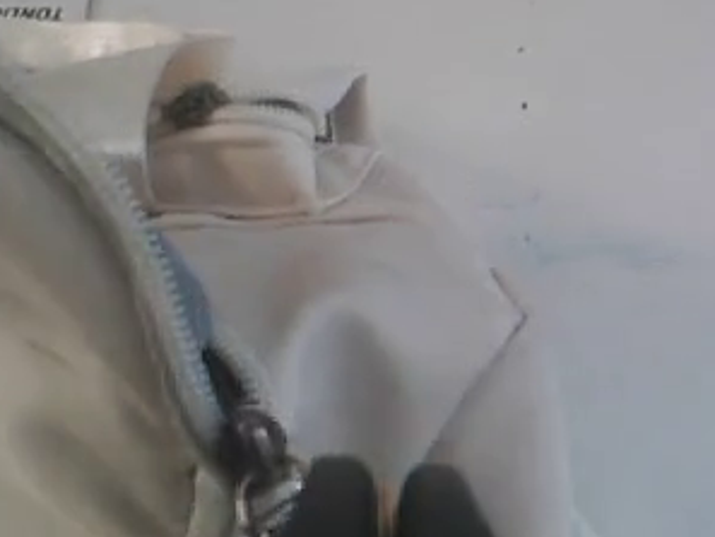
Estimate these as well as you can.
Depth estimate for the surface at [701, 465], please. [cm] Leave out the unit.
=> 35.6
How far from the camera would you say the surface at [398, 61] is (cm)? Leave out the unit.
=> 41.5
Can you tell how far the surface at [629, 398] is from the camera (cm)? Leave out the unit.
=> 36.5
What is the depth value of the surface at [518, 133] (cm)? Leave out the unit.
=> 40.2
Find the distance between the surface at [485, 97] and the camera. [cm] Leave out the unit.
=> 40.8
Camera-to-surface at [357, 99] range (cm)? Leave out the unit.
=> 40.8
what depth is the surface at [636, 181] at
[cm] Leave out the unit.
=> 39.2
